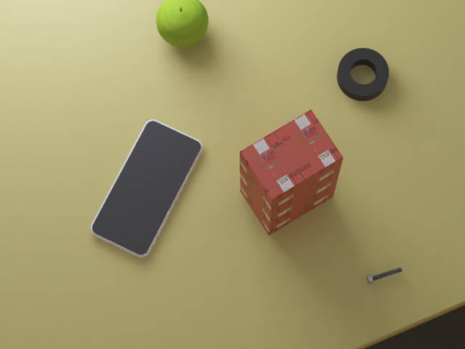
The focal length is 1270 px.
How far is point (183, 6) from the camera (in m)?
1.518
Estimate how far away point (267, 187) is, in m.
1.347
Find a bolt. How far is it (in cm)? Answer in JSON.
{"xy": [382, 275], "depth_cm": 147.8}
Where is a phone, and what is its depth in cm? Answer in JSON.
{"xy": [147, 188], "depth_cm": 150.9}
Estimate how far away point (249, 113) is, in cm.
154.2
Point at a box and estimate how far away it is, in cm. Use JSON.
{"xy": [289, 171], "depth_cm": 135.1}
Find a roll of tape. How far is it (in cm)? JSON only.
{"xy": [364, 59], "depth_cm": 154.2}
